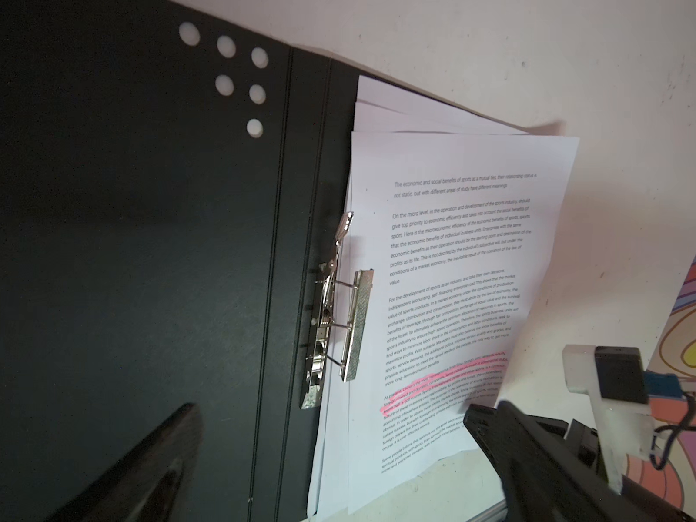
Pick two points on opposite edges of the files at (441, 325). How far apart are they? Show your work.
Physical size ≈ 31.2 cm
Endpoints: (424, 469), (468, 112)
Size in the image = √((468 − 424)² + (469 − 112)²) = 360 px
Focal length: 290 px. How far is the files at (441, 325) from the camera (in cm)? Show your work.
Depth = focal length × physical size / size in the image = 290 × 31.2 / 360 = 25.1 cm
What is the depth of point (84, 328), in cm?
13.6
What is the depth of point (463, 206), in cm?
22.4
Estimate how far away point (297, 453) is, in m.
0.216
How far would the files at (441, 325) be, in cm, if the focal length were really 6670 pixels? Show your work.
Depth = focal length × physical size / size in the image = 6670 × 31.2 / 360 = 578.1 cm
